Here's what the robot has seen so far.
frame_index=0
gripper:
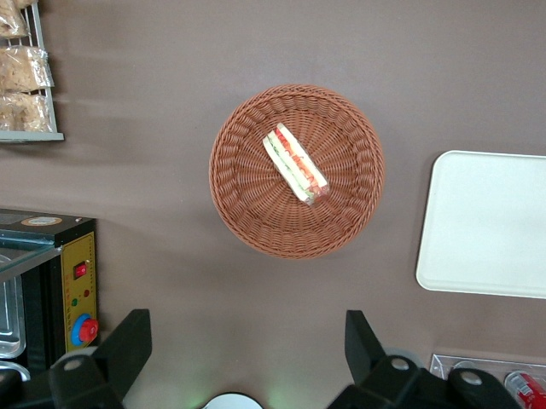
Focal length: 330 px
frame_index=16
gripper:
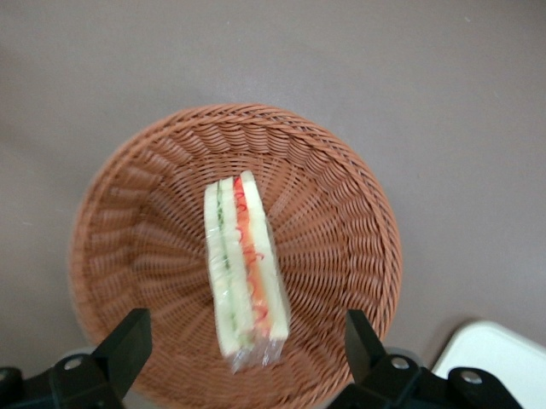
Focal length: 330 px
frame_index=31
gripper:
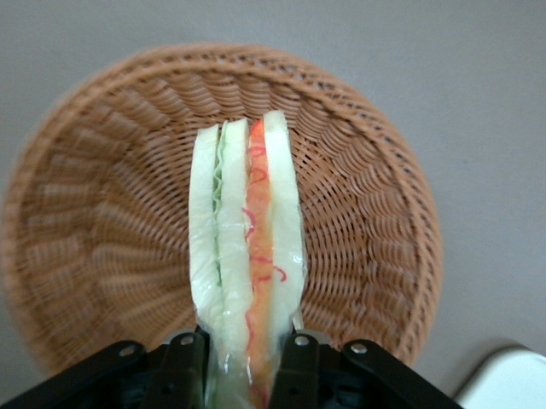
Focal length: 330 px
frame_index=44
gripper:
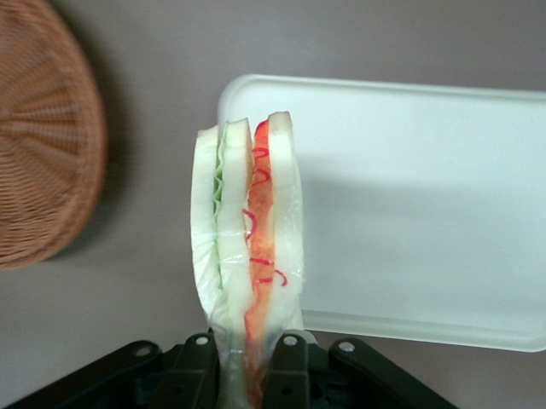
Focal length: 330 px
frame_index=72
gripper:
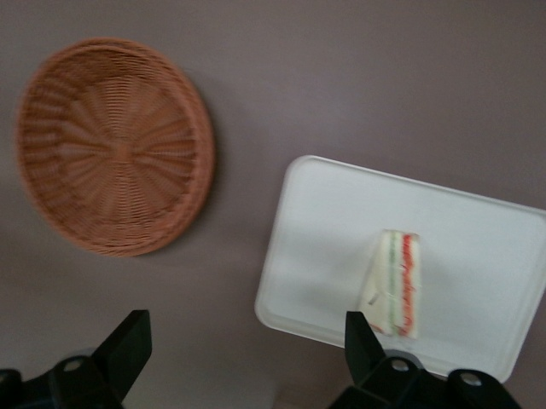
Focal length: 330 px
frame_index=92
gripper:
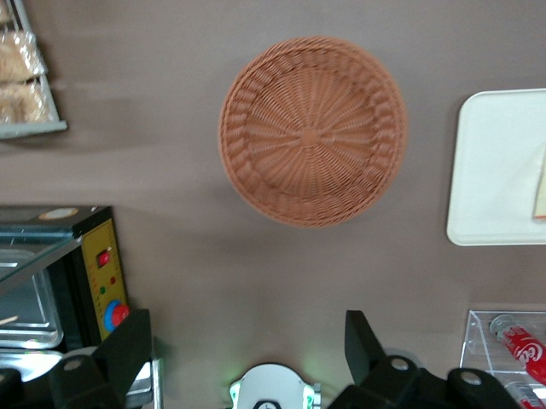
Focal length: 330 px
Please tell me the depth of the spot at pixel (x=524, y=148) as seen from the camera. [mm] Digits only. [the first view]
579
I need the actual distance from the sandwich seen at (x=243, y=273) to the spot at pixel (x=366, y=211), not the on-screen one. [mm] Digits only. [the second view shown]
125
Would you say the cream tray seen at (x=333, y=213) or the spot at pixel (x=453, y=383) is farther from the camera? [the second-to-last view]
cream tray seen at (x=333, y=213)
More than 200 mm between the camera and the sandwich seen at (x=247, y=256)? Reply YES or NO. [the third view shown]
NO.
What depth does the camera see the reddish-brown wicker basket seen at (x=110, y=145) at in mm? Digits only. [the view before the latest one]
491
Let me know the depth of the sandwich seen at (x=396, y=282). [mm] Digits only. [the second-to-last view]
456
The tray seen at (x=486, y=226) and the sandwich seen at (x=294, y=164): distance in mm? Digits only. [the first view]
389
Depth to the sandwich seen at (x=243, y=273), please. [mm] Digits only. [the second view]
243
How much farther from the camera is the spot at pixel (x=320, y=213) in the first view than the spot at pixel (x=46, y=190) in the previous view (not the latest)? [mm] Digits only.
123
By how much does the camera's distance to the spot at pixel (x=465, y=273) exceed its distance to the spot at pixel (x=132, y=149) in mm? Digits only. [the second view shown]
81
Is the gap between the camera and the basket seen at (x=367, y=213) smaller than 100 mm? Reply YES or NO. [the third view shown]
NO.
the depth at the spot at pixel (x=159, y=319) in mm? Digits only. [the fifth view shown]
534
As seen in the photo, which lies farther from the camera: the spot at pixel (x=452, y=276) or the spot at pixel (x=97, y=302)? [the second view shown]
spot at pixel (x=452, y=276)
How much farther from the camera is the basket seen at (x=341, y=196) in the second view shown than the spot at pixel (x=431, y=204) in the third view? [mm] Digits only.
105
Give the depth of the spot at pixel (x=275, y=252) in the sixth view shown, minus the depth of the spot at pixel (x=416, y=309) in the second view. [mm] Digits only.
284
